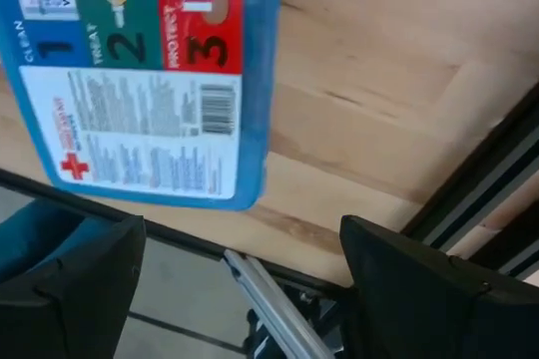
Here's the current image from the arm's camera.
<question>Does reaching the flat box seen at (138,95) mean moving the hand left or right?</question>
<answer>left</answer>
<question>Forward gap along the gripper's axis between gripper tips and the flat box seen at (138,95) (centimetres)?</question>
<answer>roughly 6.8 centimetres</answer>
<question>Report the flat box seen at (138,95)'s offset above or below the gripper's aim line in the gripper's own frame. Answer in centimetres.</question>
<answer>3.9 centimetres up</answer>
